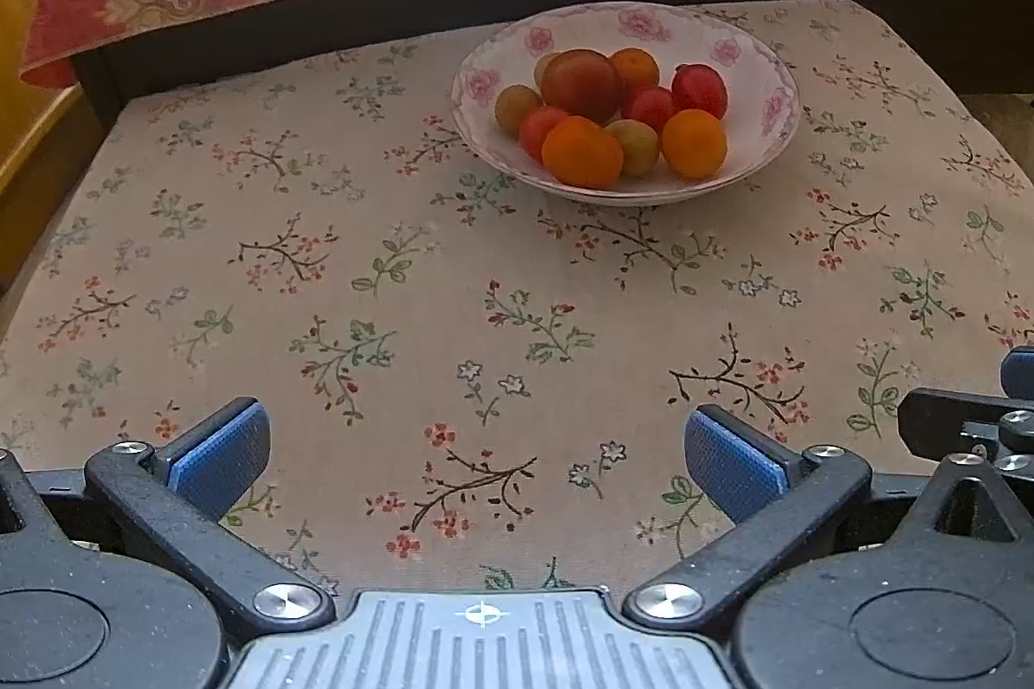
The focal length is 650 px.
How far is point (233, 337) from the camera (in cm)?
28.1
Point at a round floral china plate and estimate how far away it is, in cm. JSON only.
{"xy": [765, 104], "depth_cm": 31.6}
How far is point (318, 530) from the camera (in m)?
0.21
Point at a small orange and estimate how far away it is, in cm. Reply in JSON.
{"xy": [692, 135], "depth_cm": 28.8}
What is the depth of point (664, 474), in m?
0.22
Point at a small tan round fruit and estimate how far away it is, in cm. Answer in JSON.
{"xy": [639, 143], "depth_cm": 29.4}
